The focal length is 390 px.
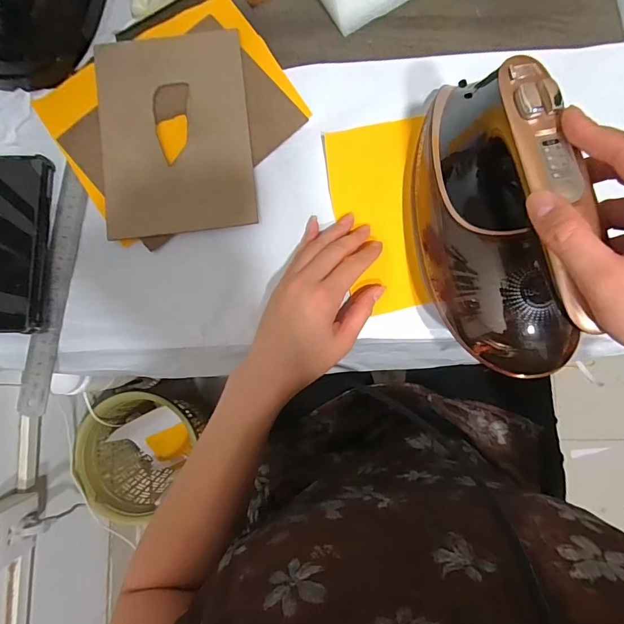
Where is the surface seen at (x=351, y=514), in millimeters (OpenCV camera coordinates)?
(26, 135, 258)

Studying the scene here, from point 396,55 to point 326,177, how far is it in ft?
0.466

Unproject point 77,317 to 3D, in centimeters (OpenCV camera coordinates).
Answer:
(-22.1, 0.5, 36.7)

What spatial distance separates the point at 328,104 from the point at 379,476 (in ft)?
1.111

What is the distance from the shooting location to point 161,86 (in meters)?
0.372

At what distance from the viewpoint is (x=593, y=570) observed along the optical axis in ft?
0.644

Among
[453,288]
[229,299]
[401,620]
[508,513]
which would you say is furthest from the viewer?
[229,299]

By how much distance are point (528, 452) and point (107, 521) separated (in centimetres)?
83.3

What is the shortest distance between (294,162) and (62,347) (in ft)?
0.915

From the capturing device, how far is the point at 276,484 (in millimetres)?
435

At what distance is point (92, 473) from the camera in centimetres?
83.8

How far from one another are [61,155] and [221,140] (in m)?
0.155

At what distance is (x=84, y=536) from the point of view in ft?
2.279

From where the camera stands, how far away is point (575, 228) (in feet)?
0.644

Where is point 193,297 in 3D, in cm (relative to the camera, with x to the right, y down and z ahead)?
(-11.0, -1.3, 36.0)

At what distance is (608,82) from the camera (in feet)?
1.259

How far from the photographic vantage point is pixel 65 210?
1.212 feet

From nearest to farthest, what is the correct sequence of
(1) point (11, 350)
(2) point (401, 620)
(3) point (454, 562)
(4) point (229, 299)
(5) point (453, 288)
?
(2) point (401, 620) → (3) point (454, 562) → (5) point (453, 288) → (4) point (229, 299) → (1) point (11, 350)

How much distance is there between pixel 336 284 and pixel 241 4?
0.306 metres

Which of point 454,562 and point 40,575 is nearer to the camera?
point 454,562

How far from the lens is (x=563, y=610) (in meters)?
0.182

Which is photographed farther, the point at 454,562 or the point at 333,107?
the point at 333,107

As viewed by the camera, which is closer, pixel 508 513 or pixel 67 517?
pixel 508 513
